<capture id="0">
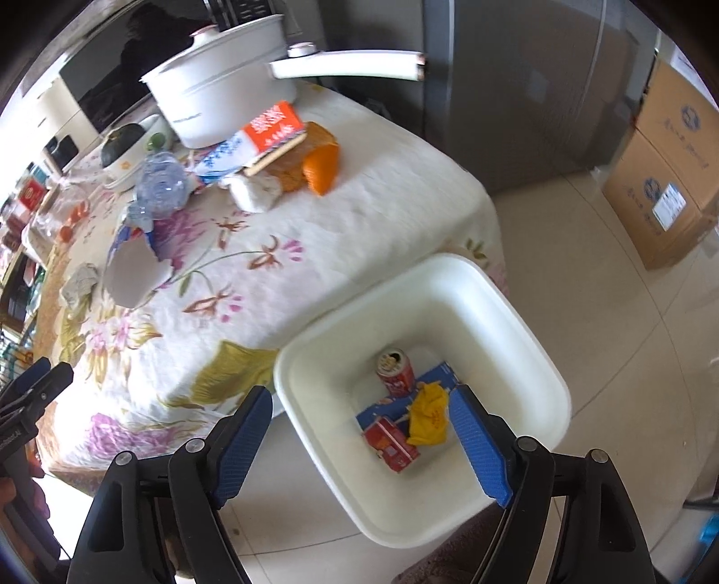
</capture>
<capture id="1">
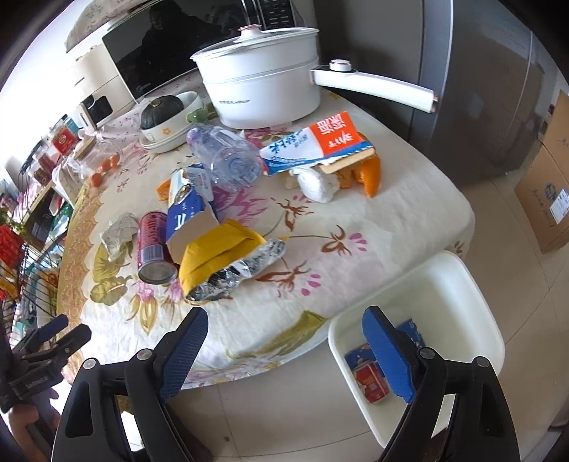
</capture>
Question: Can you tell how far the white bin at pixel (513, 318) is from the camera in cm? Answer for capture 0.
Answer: About 23.0 cm from the camera.

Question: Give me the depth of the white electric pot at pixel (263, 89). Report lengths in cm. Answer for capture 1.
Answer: Maybe 27.5 cm.

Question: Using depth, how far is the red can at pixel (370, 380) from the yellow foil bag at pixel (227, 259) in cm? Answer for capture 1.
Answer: Close to 36.0 cm.

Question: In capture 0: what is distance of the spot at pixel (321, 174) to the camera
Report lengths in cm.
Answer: I'd estimate 23.8 cm.

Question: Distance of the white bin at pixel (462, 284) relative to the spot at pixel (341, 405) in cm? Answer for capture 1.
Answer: Looks like 36.3 cm.

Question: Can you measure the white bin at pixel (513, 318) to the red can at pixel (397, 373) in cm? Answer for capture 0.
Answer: They're about 19.1 cm apart.

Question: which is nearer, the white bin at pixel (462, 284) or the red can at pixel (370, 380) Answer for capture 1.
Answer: The nearer one is the white bin.

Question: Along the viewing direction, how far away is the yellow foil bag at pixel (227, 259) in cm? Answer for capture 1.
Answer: The yellow foil bag at pixel (227, 259) sits about 21.0 cm away.

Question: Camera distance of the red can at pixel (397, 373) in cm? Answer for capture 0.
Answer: About 37.8 cm from the camera.

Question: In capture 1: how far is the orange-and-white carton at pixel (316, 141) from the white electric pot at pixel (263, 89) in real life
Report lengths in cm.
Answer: It's about 14.3 cm.

